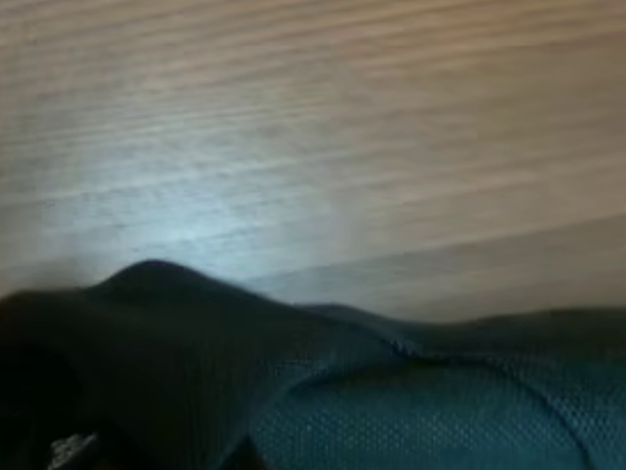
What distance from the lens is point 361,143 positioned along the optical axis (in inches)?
12.89

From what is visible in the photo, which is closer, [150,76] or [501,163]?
[150,76]

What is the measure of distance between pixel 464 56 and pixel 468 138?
0.04 m

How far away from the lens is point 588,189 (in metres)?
0.36

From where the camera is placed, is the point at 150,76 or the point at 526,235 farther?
the point at 526,235

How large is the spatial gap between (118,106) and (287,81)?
0.243 ft

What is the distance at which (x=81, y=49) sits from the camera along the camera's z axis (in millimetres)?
291

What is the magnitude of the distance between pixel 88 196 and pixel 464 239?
0.532 feet

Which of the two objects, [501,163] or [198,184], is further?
[501,163]

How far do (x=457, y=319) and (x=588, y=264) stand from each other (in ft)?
0.23

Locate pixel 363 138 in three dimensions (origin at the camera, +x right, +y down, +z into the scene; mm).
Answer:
(21, -42, 328)

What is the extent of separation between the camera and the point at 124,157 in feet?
0.96

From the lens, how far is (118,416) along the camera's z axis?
85mm

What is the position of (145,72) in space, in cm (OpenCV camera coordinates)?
(-6.9, -6.7, 29.9)

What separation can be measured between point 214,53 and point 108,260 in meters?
0.10

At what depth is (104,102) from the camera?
0.29 m

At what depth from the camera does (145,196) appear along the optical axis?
0.29 meters

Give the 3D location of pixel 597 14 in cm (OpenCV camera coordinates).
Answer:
(13.4, -10.6, 37.4)

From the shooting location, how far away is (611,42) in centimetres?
37.4

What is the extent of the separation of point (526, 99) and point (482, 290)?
9.0 centimetres

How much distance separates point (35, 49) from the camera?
285 mm
